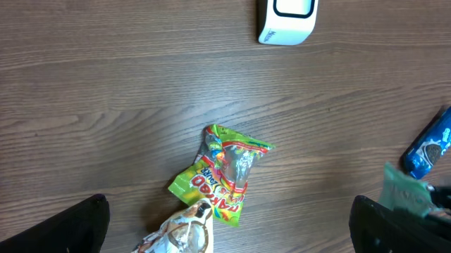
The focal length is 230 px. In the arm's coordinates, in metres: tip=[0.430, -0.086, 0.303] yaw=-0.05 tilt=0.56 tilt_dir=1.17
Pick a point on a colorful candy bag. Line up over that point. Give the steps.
Colorful candy bag: at (213, 179)
Where the gripper would land: (188, 157)
Offset right in the image ≈ 0.039 m
Offset up in the image ≈ -0.032 m
Image right, in the arm's axes = (cos(yaw), sin(yaw)) = (cos(-0.05), sin(-0.05)) = (0.999, -0.050)
Image up, in the arm's axes = (-sin(yaw), cos(yaw)) = (0.050, 0.999)
Move = offset right · image right + offset up · image up = 0.039 · (0.999, -0.050) + (-0.032) · (0.050, 0.999) = (0.037, -0.034) m
New position = tip + move = (0.430, -0.086) + (0.037, -0.034) = (0.467, -0.120) m
Length of the move = √(0.037² + (-0.034)²) = 0.050 m
Lined up before moving (within 0.02 m)? 0.050 ≥ 0.02, so no
